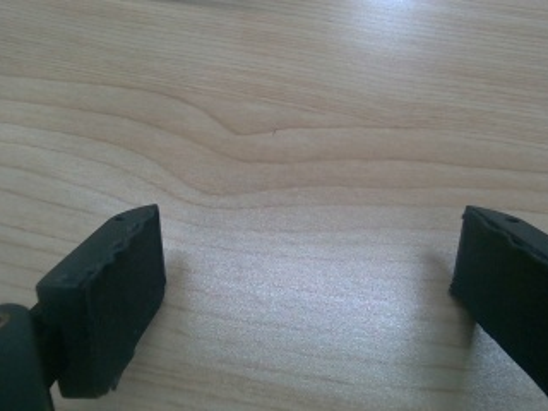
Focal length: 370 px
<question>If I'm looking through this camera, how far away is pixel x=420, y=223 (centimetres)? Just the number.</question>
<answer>11.2</answer>
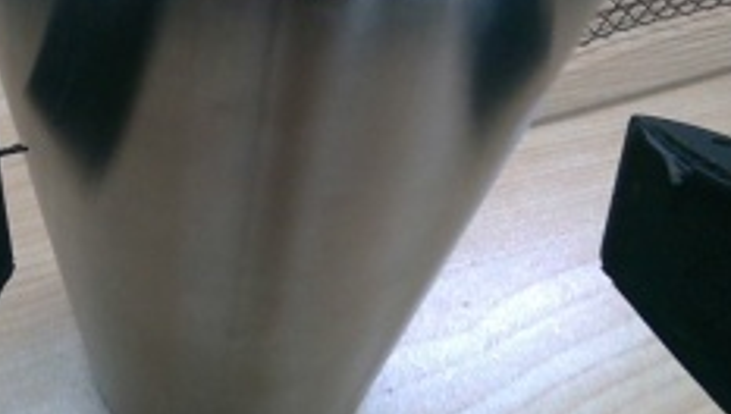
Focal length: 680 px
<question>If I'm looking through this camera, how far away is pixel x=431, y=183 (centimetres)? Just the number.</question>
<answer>9.7</answer>
